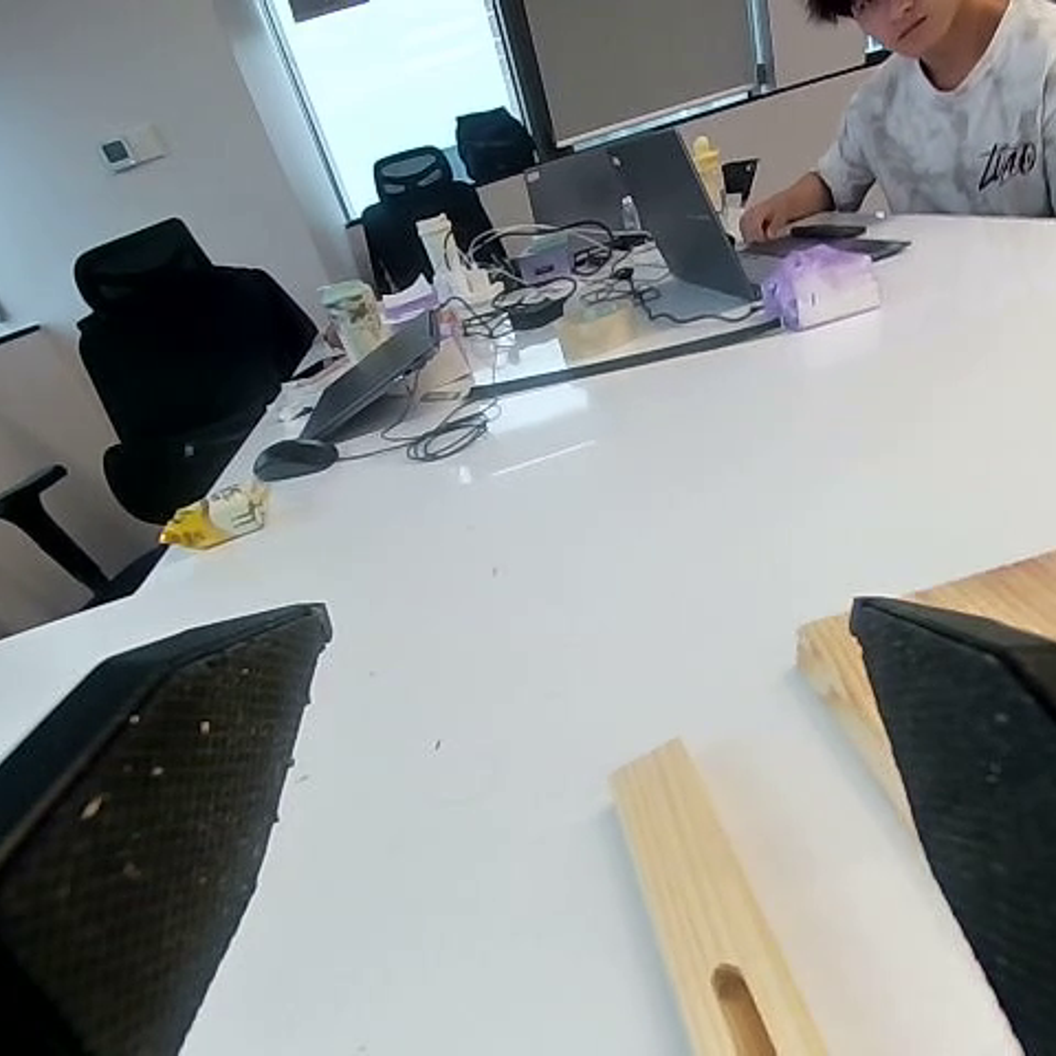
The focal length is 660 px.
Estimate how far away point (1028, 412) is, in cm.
46.8
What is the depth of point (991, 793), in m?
0.07
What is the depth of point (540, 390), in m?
0.81
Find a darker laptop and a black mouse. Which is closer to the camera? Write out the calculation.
Darker laptop: pixel (656, 166), depth ~ 90.2 cm
Black mouse: pixel (289, 460), depth ~ 77.4 cm
Compare the depths: 77.4 < 90.2
Closer: black mouse
